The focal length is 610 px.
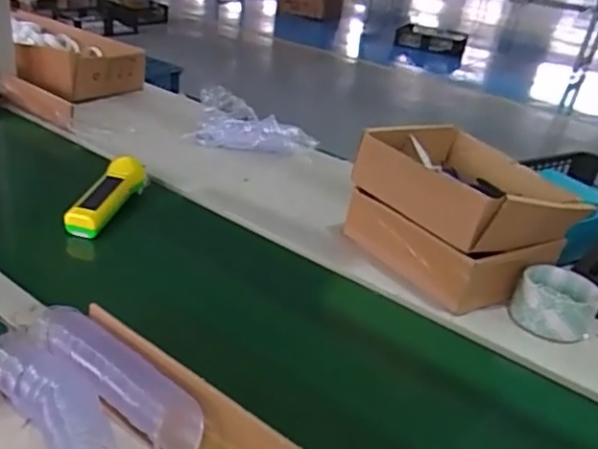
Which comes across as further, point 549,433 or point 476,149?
point 476,149

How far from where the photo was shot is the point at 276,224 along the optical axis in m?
0.86

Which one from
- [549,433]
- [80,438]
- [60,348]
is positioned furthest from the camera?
[549,433]

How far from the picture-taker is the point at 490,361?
65.9 centimetres

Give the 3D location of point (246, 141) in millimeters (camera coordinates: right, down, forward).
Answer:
(-95, -146, 1081)

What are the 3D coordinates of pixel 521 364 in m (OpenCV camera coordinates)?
(0.235, 0.149, 0.662)

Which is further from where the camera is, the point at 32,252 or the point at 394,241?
the point at 32,252

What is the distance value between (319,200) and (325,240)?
9.5cm

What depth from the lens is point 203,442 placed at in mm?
472

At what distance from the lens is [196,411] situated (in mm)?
476

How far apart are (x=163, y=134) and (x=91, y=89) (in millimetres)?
274

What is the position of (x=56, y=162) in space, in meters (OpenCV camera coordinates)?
(-0.435, -0.112, 1.057)

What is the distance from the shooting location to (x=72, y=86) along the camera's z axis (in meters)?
1.23

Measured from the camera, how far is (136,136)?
1058 mm

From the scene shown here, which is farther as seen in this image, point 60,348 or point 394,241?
point 394,241

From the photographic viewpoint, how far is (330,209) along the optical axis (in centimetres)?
87.6

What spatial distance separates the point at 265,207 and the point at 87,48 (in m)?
0.69

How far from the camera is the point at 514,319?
28.09 inches

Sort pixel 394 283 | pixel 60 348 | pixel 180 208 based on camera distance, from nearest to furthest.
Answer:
pixel 60 348 → pixel 394 283 → pixel 180 208

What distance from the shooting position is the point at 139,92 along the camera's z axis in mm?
1299

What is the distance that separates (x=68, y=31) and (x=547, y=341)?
3.932 feet

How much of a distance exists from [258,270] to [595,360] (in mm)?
383

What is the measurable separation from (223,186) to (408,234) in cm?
33.3
